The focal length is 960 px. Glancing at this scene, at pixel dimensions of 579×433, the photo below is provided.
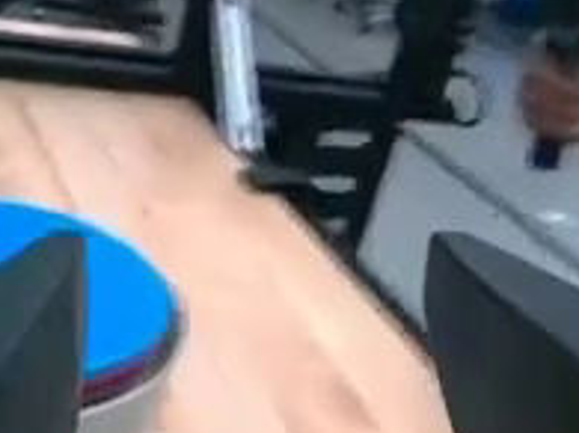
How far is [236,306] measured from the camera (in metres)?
0.539

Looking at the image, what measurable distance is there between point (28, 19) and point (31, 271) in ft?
2.782

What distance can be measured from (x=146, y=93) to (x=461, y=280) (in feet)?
2.555

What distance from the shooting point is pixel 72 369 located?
99 mm

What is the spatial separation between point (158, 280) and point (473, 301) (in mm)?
302

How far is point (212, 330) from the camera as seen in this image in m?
0.508

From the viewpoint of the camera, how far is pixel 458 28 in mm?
927

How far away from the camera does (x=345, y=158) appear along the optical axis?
948 millimetres

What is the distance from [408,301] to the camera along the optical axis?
599mm

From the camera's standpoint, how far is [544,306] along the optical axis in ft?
0.288

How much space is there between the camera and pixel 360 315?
57.3 centimetres

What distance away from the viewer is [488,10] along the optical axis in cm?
89.8

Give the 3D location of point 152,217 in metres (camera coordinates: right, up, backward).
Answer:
(-0.089, 0.000, -0.616)

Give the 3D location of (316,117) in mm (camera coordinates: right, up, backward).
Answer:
(23, 95, -917)

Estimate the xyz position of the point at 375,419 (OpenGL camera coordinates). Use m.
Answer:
(0.039, -0.095, -0.476)

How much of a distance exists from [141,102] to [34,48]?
0.110 m
